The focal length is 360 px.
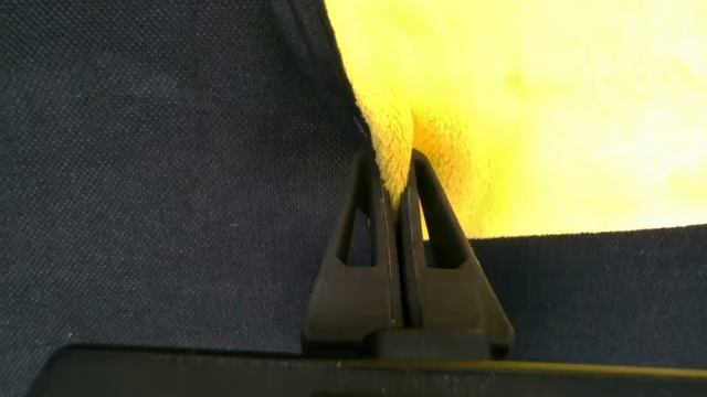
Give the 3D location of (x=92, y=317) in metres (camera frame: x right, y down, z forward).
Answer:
(-0.104, 0.049, 0.145)

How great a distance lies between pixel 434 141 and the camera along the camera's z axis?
135mm

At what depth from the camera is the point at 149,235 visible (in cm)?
14.2

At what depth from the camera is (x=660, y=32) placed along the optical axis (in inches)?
5.55

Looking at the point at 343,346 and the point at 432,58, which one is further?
the point at 432,58

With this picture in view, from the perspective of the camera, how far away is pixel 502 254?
16.4 centimetres

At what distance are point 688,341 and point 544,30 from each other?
0.18 metres

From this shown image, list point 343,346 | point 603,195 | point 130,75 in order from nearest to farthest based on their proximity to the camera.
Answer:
point 343,346 → point 130,75 → point 603,195

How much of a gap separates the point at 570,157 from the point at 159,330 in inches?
7.42

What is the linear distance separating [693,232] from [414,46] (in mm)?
166

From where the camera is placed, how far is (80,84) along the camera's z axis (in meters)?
0.13

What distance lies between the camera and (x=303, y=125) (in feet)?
0.47

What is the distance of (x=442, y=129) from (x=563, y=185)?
6.4cm

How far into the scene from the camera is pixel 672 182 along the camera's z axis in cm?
15.6

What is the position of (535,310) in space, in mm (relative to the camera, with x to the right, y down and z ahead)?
(91, 55, 171)

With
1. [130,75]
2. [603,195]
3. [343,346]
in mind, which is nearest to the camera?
[343,346]

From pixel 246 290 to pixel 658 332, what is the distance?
0.21 meters

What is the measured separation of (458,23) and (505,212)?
7.9 centimetres

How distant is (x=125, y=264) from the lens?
0.468 ft

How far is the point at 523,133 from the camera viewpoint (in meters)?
0.15

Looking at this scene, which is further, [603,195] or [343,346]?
[603,195]

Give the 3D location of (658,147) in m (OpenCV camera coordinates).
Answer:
(0.134, -0.021, 0.151)
